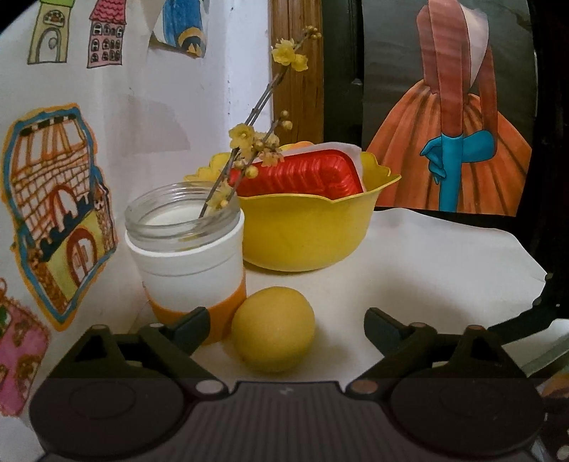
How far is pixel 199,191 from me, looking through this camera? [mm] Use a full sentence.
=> Measured from the camera, pixel 199,191 is 183 mm away.
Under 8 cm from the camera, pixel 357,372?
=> No
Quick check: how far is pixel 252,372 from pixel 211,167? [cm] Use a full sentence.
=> Measured in 3D, the distance from pixel 252,372 to pixel 211,167 is 23.9 cm.
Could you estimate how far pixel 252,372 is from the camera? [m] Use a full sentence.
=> Relative to the camera, pixel 252,372 sits at a depth of 0.172 m.
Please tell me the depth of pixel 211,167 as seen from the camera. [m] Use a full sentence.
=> In camera coordinates, pixel 211,167 has a depth of 0.304 m.
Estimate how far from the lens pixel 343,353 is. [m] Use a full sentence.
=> Along the camera's viewing axis, pixel 343,353 is 0.187 m out.
